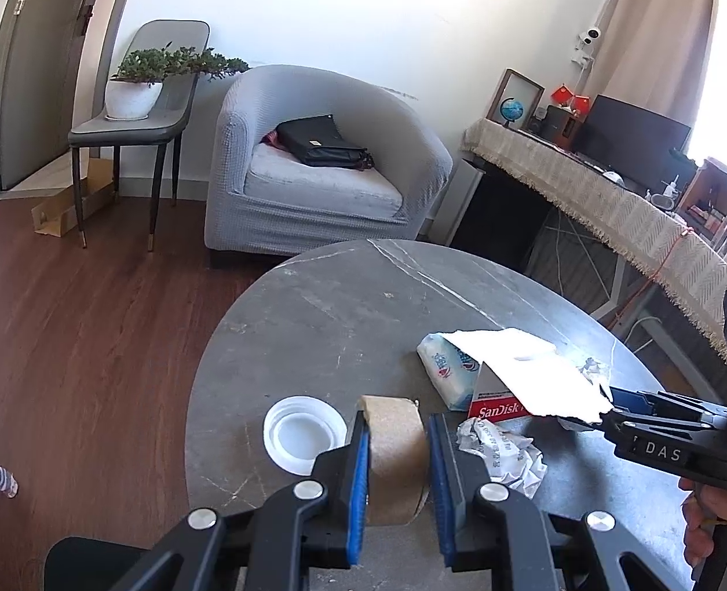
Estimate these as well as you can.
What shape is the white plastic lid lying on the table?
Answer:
The white plastic lid is round.
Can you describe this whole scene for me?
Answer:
A gripper is holding a brown piece over a dark grey table that has a few small items on it, including crumpled paper and a SanDisk box. Behind the table are an armchair with a black bag on it and a chair with a potted plant. A desk with a monitor stands on the right near a bright window.
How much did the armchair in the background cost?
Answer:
I can't tell the armchair's price from a photo.
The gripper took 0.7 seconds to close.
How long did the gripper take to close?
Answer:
The gripper took 0.7 seconds to close.
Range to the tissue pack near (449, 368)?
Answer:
0.213 metres.
